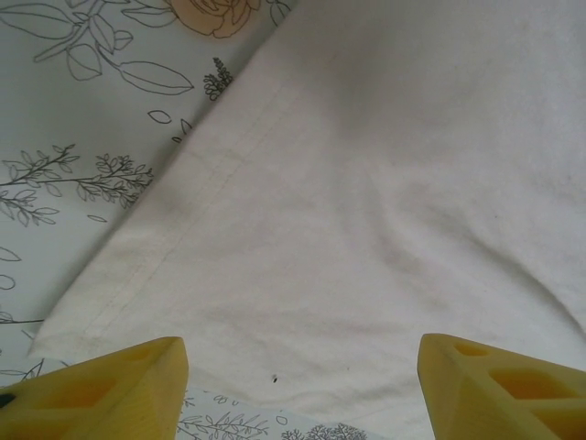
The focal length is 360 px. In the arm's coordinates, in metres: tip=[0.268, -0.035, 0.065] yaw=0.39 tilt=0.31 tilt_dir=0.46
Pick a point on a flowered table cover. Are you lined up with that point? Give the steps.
Flowered table cover: at (108, 80)
Going straight down, the gripper lands at: (259, 253)
Error right in the picture ≈ -0.041 m
Error up in the picture ≈ 0.066 m
Picture right, in the arm's axes = (cos(yaw), sin(yaw)) = (cos(0.39), sin(0.39)) = (0.925, 0.380)
Picture up, in the arm's axes = (-sin(yaw), cos(yaw)) = (-0.380, 0.925)
Move = error right × picture right + error up × picture up = -0.041 × (0.925, 0.380) + 0.066 × (-0.380, 0.925) = (-0.063, 0.045) m
Target = tip + move = (0.268, -0.035) + (-0.063, 0.045) = (0.205, 0.010) m
Distance to move = √((-0.063)² + 0.045²) = 0.077 m
Lined up (within 0.02 m)? 0.077 ≥ 0.02, so no
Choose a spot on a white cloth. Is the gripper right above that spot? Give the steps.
White cloth: at (379, 192)
Going straight down, the gripper lands at: (259, 253)
Error right in the picture ≈ 0.050 m
Error up in the picture ≈ 0.021 m
Picture right, in the arm's axes = (cos(yaw), sin(yaw)) = (cos(0.39), sin(0.39)) = (0.925, 0.380)
Picture up, in the arm's axes = (-sin(yaw), cos(yaw)) = (-0.380, 0.925)
Move = error right × picture right + error up × picture up = 0.050 × (0.925, 0.380) + 0.021 × (-0.380, 0.925) = (0.038, 0.038) m
Target = tip + move = (0.268, -0.035) + (0.038, 0.038) = (0.306, 0.003) m
Distance to move = √(0.038² + 0.038²) = 0.054 m
Lined up (within 0.02 m)? 0.054 ≥ 0.02, so no
